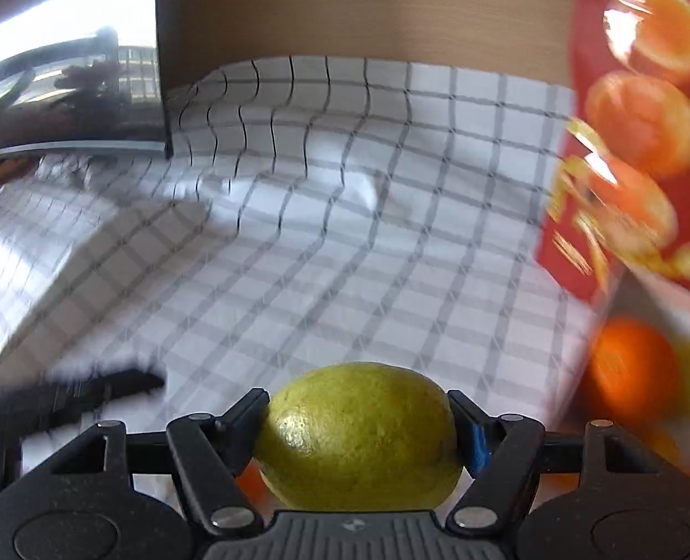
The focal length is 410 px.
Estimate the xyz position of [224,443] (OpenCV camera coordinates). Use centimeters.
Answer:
(-3.1, 4.1, 9.5)

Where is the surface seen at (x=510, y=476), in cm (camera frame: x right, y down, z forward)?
(3.0, 3.6, 6.5)

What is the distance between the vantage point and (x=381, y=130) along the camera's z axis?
1.311ft

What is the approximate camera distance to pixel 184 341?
31.1cm

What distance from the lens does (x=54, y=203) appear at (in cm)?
44.7

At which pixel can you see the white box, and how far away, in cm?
(681, 325), 22.5 cm

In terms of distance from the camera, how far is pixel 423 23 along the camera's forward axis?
0.335 m

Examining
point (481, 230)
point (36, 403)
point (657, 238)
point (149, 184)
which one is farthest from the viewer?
point (149, 184)

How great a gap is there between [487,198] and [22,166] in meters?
0.855

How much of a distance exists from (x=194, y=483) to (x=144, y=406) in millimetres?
238

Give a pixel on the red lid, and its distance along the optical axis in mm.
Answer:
(681, 110), 185 mm

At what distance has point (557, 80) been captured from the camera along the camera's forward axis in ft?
1.000

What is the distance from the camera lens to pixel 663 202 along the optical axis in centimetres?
22.2

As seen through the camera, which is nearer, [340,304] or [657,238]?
[657,238]

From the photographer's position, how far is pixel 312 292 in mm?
350

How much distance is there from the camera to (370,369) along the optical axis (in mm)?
111

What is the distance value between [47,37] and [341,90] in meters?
0.437

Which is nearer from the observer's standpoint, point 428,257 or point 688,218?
point 688,218

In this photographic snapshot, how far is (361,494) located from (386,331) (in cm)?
21.8
